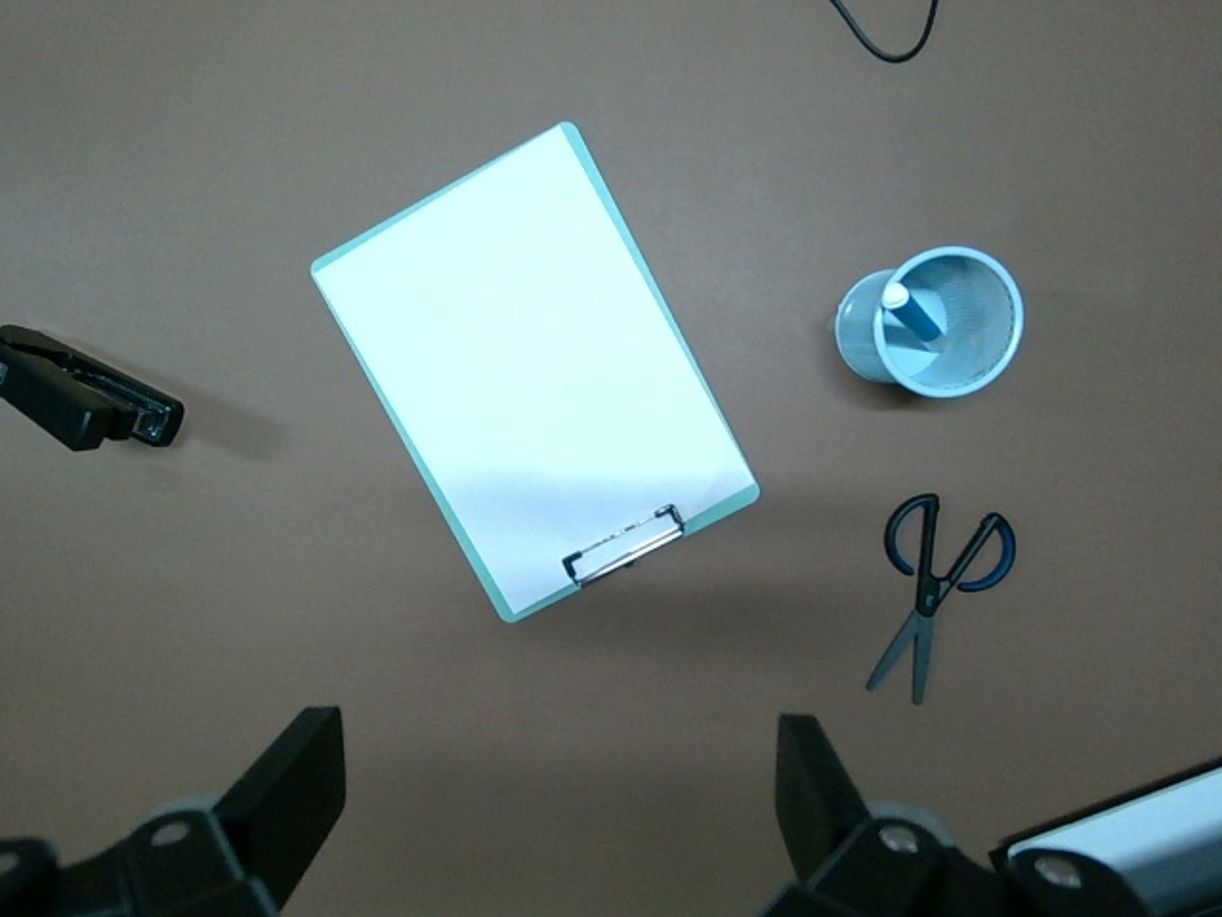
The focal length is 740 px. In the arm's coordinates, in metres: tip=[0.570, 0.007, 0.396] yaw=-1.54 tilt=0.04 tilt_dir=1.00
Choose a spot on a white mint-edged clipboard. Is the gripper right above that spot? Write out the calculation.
White mint-edged clipboard: pixel (503, 314)
Where the gripper would land: (615, 493)
Error right in the image ≈ -0.081 m
Error up in the image ≈ 0.134 m
Image right, in the arm's axes = (cos(yaw), sin(yaw)) = (cos(-1.54), sin(-1.54)) = (0.031, -1.000)
Image up, in the arm's axes = (-sin(yaw), cos(yaw)) = (1.000, 0.031)
Move = error right × image right + error up × image up = -0.081 × (0.031, -1.000) + 0.134 × (1.000, 0.031) = (0.131, 0.085) m
New position = tip + move = (0.570, 0.007) + (0.131, 0.085) = (0.701, 0.092) m
Length of the move = √(0.131² + 0.085²) = 0.156 m
Lined up (within 0.02 m)? 0.156 ≥ 0.02, so no
